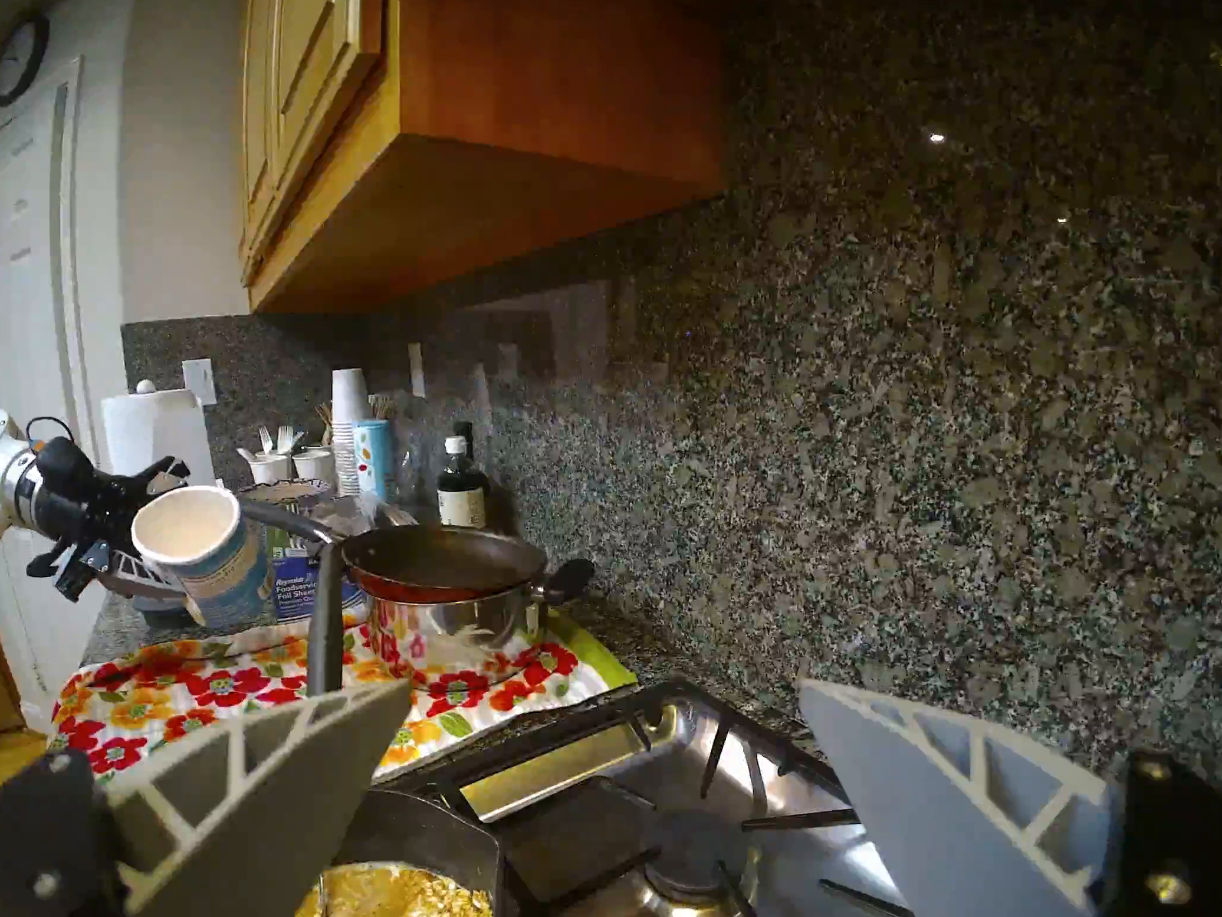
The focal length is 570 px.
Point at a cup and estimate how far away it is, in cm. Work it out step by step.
Position in the image: (193, 533)
Edges: (162, 494), (261, 615)
Apparent size = √((261 - 162)² + (615 - 494)²) = 156 px
Real size ≈ 12.1 cm
Distance from the camera = focal length · real size / apparent size = 570 · 12.1 / 156 = 44.2 cm
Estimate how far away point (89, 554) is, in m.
0.39
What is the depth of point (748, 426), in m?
0.50
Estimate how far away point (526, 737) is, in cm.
45.7
